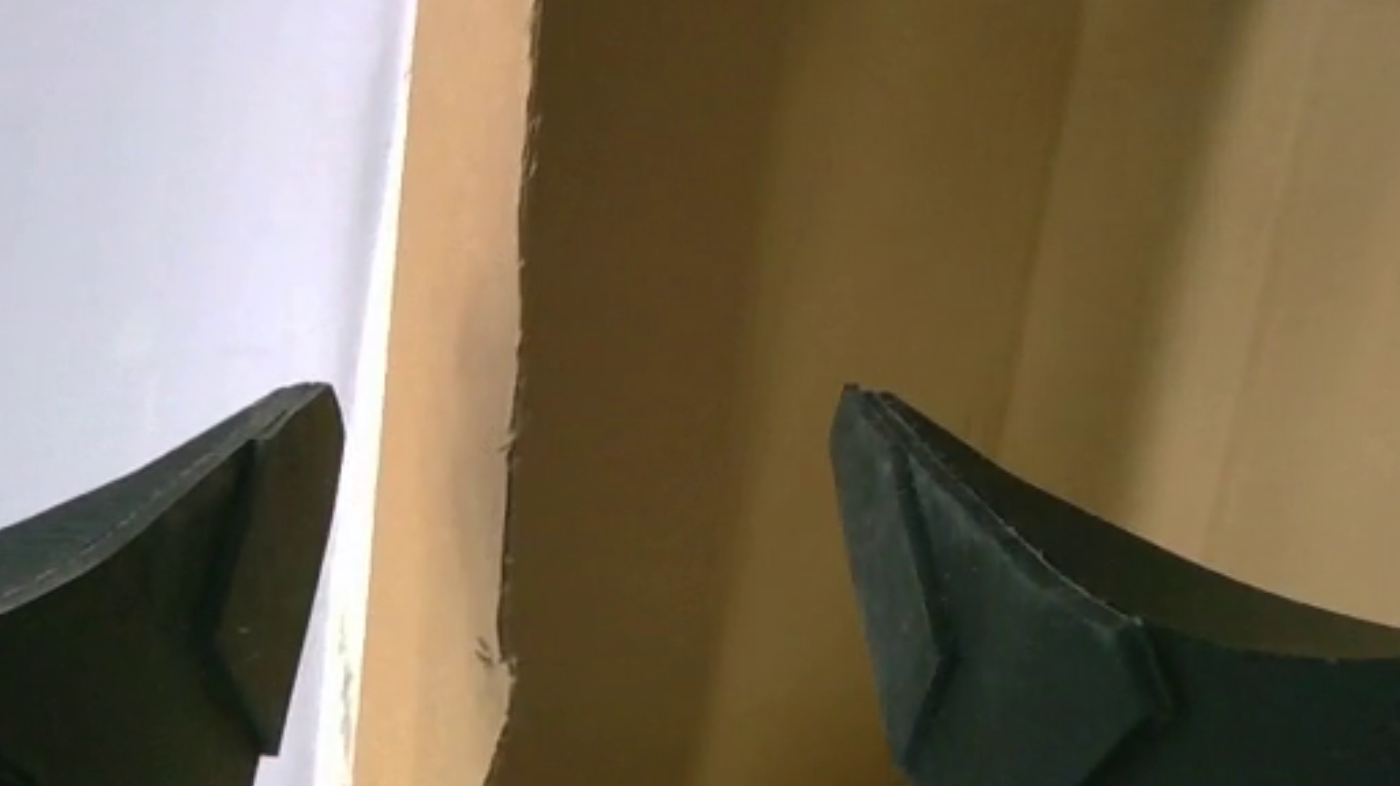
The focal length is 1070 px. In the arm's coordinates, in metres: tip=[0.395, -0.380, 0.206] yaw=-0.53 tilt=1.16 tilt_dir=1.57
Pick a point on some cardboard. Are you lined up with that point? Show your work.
Cardboard: pixel (1136, 203)
Spot straight below the gripper: (1146, 370)
Offset right in the picture: about -0.001 m
Offset up in the picture: about 0.042 m
Picture right, in the arm's axes = (cos(yaw), sin(yaw)) = (cos(-0.53), sin(-0.53)) = (0.863, -0.506)
Picture up, in the arm's axes = (-sin(yaw), cos(yaw)) = (0.506, 0.863)
Move = offset right * picture right + offset up * picture up = -0.001 * (0.863, -0.506) + 0.042 * (0.506, 0.863) = (0.020, 0.037) m
Target = tip + move = (0.395, -0.380) + (0.020, 0.037) = (0.415, -0.343) m
Distance to move = sqrt(0.020^2 + 0.037^2) = 0.042 m
Lined up (within 0.02 m)? 0.042 >= 0.02, so no
